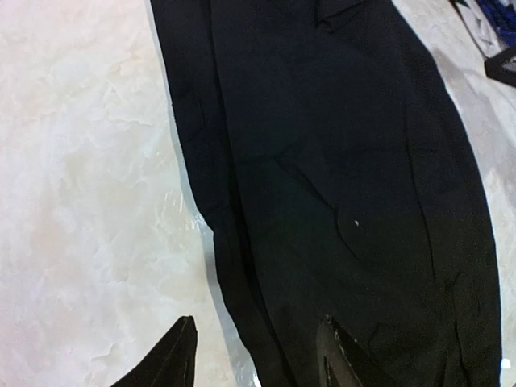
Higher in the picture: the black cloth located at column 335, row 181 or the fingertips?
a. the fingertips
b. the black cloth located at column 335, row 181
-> b.
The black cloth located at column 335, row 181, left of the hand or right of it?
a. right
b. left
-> a.
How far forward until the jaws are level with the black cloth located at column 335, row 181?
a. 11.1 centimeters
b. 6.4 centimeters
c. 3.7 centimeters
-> a.
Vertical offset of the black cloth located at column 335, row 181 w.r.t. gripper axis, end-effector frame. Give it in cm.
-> Up 1.3 centimeters.
